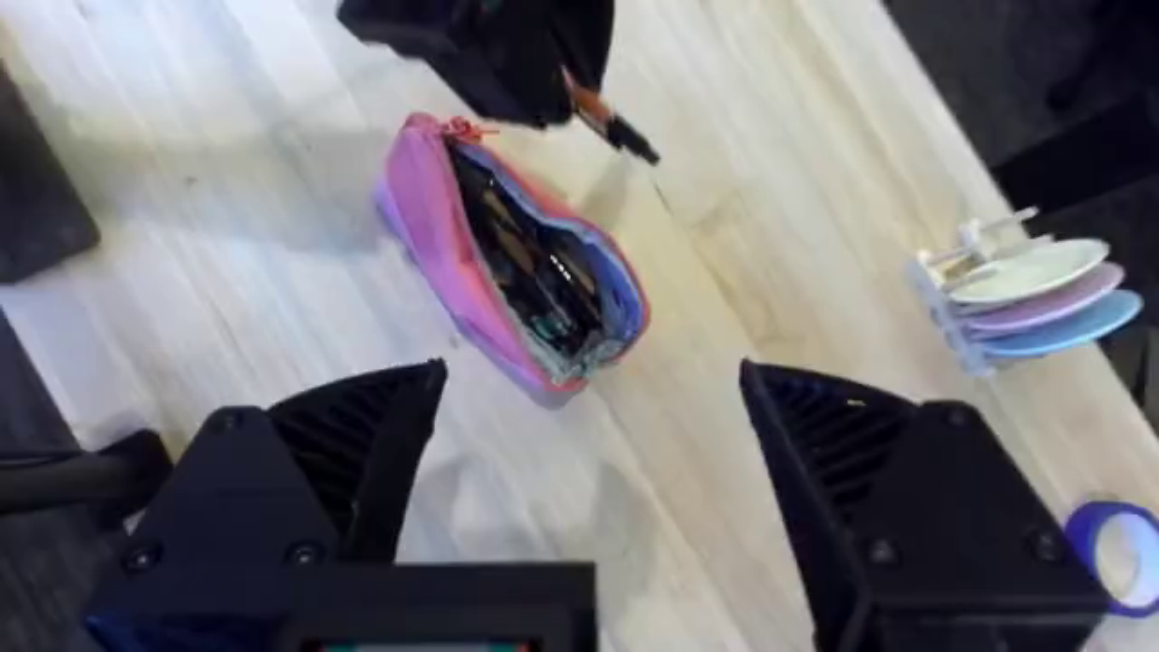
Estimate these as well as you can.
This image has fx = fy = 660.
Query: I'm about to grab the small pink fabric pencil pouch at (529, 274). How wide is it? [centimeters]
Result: Looks like 10.6 centimeters.
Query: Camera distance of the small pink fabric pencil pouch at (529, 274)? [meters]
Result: The depth is 0.486 meters.
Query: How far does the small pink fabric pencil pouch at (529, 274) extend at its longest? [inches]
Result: 8.6 inches.
